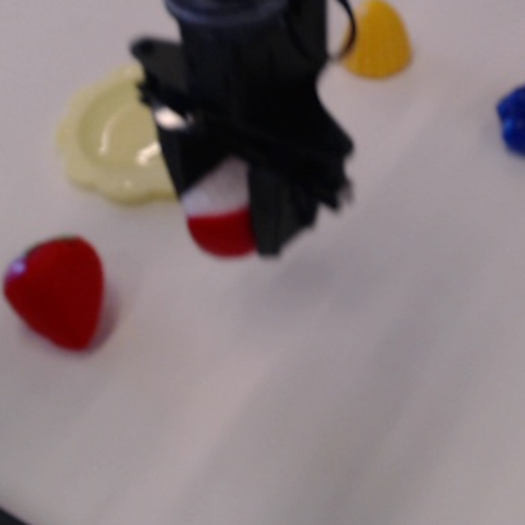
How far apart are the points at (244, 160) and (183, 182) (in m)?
0.04
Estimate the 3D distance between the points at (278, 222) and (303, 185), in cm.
1.9
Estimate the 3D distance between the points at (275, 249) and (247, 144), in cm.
4.2
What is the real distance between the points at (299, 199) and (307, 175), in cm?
1.4
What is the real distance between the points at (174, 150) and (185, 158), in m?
0.006
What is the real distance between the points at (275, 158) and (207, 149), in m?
0.05
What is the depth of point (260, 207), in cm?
34.4
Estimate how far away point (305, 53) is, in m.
0.34
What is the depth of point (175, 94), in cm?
35.7
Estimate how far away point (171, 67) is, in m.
0.35
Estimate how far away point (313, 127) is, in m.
0.33
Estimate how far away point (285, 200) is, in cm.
33.8
